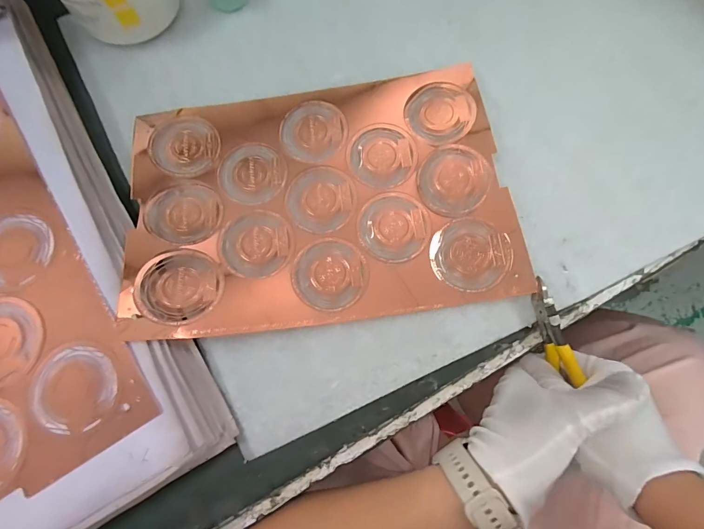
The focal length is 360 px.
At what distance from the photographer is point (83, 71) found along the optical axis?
341mm

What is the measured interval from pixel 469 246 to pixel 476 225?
1.8cm

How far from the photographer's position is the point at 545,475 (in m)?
0.219

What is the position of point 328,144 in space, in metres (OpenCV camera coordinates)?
(-0.021, -0.105, 0.320)

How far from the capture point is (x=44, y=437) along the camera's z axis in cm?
22.8

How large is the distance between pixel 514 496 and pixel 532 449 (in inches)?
1.21

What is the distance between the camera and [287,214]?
12.01 inches

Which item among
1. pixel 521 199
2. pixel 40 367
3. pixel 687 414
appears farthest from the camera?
pixel 687 414

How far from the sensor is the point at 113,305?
0.251 metres

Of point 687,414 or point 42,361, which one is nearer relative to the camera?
point 42,361

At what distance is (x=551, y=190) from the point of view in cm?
30.6

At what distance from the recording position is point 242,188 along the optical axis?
31.2 centimetres

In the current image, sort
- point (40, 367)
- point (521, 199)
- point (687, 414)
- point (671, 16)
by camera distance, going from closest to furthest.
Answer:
1. point (40, 367)
2. point (521, 199)
3. point (671, 16)
4. point (687, 414)

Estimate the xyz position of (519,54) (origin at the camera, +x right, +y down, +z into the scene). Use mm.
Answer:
(163, -205, 355)

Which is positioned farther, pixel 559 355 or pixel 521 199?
pixel 521 199

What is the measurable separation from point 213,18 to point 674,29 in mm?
433

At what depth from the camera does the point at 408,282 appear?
0.947ft

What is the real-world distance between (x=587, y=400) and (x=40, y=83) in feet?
1.529

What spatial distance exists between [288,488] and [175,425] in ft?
0.302

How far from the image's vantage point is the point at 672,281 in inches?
40.40

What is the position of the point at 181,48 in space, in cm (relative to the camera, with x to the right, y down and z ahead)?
(-16.2, -20.4, 34.5)

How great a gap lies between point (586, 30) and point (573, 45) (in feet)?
0.073
